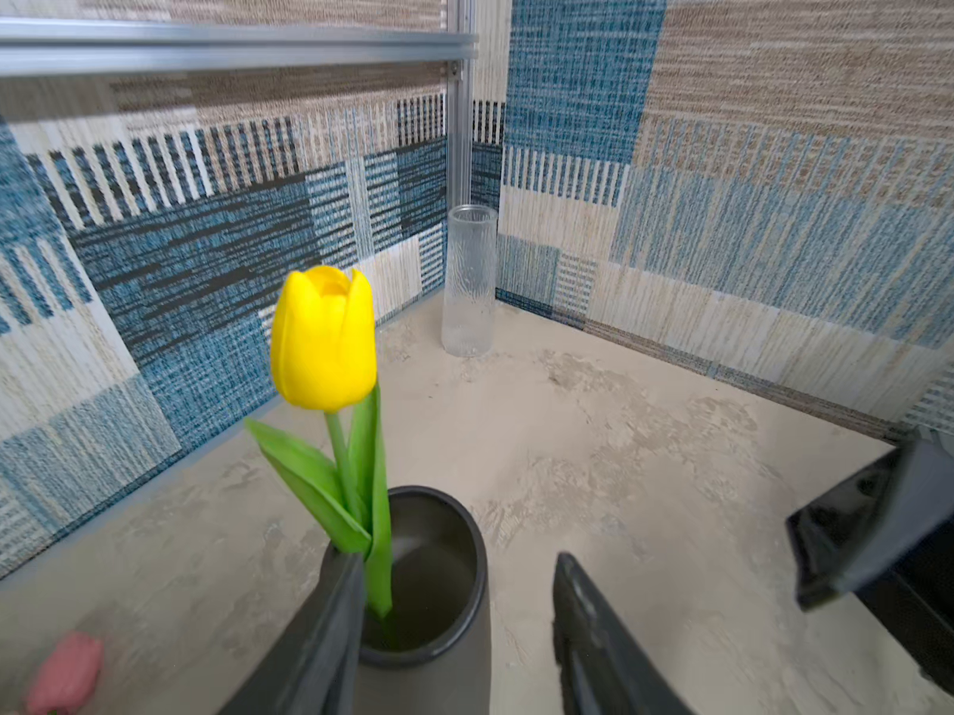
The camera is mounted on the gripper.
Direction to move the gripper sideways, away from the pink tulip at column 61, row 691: right.
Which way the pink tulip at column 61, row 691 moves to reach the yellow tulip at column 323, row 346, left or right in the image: right.
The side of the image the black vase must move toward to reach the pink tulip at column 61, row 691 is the left.
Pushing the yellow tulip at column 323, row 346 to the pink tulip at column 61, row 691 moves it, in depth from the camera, farther
